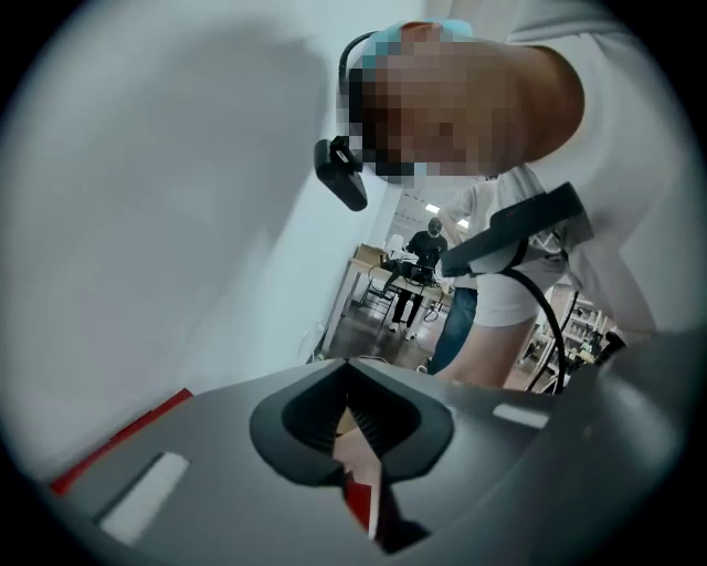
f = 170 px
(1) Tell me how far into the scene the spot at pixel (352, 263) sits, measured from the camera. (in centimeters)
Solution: 108.7
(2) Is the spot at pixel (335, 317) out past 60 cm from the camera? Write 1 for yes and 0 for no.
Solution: 1
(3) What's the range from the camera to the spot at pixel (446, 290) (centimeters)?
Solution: 98.3
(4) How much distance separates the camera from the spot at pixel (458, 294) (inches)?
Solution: 30.4
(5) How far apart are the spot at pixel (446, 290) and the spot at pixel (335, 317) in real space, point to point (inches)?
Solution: 31.1
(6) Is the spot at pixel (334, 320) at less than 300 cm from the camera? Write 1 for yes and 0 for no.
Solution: 1
